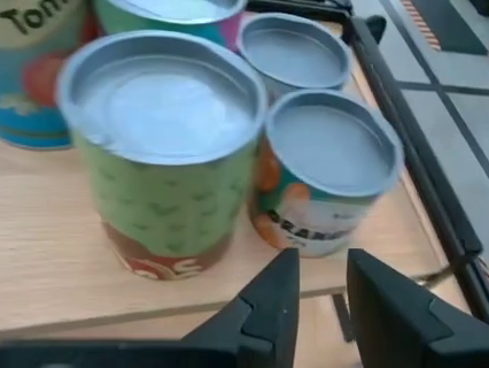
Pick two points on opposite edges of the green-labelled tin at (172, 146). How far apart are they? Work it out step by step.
Physical span ≈ 6.1 cm
Edge pixels: (89, 178), (264, 112)
Span in the image = √((264 - 89)² + (178 - 112)²) = 187 px
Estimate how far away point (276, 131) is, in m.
0.161
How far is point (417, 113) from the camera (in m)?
1.989
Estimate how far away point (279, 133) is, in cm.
16.1
